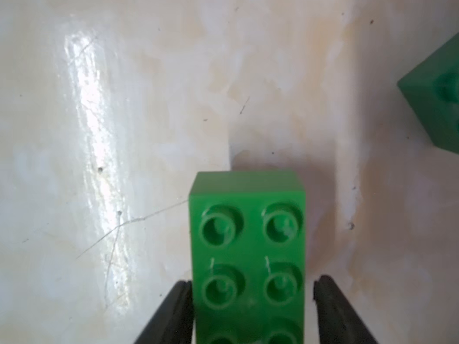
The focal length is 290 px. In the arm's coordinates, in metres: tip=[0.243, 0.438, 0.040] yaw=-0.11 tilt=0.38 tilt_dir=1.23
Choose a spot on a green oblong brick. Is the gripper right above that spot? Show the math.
Green oblong brick: at (246, 239)
Spot straight below the gripper: (257, 299)
Offset right in the image ~ -0.004 m
Offset up in the image ~ 0.026 m
Image right, in the arm's axes = (cos(yaw), sin(yaw)) = (cos(-0.11), sin(-0.11)) = (0.994, -0.110)
Image up, in the arm's axes = (-sin(yaw), cos(yaw)) = (0.110, 0.994)
Move = offset right * image right + offset up * image up = -0.004 * (0.994, -0.110) + 0.026 * (0.110, 0.994) = (-0.001, 0.026) m
New position = tip + move = (0.243, 0.438) + (-0.001, 0.026) = (0.242, 0.464) m
Length of the move = sqrt((-0.001)**2 + 0.026**2) = 0.026 m
Lined up (within 0.02 m)? 0.026 >= 0.02, so no
